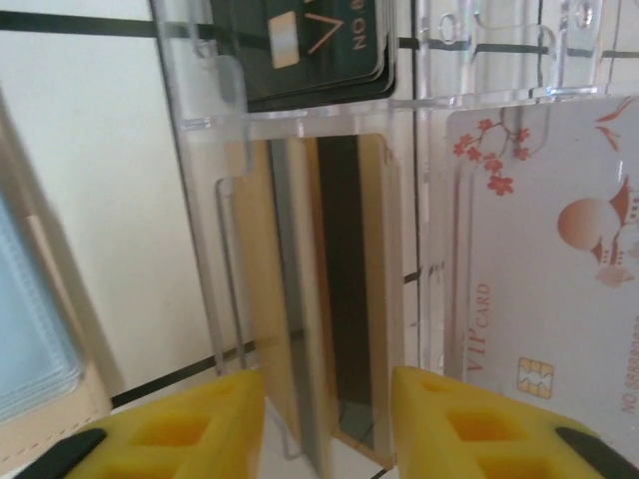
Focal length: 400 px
The white VIP card at (539, 299) lies at roughly 103 millimetres from the camera.
A string stretched from the gold card at (330, 299) to the surface at (149, 327) would measure 56 millimetres.
The camera sees the gold card at (330, 299) at a depth of 101 millimetres.
The distance between the camera and the surface at (552, 105) comes out to 90 millimetres.
The nearer to the camera, of the surface at (195, 426) and the surface at (193, 273), is the surface at (195, 426).
Comparing the surface at (329, 142) with the surface at (149, 327), the object at greater depth is the surface at (149, 327).
The white VIP card at (539, 299) and the surface at (464, 267) sit about 21 millimetres from each other.
